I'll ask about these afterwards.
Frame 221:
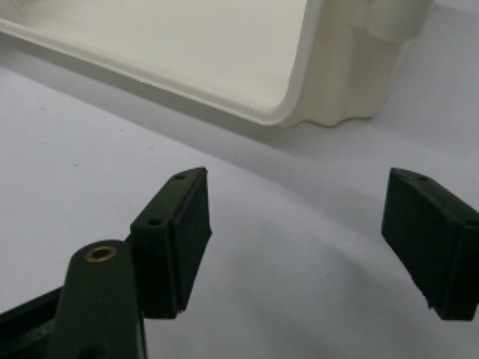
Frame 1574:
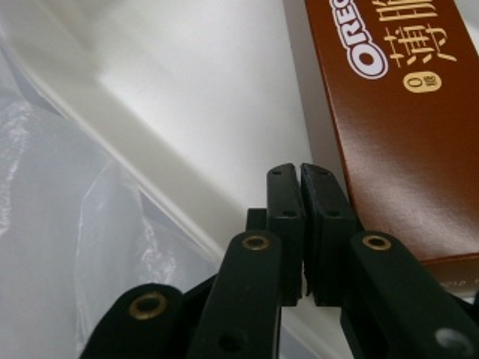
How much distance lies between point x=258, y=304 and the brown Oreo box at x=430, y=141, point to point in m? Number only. 0.068
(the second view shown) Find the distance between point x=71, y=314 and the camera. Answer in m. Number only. 0.138
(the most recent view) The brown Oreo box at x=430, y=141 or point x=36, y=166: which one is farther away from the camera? point x=36, y=166
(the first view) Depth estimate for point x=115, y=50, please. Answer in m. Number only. 0.218
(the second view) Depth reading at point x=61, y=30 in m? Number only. 0.163
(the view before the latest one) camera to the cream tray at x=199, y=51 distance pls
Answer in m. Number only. 0.208
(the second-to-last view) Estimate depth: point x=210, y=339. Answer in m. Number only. 0.106
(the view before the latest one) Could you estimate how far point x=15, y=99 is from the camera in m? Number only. 0.195
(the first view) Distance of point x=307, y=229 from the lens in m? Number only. 0.125
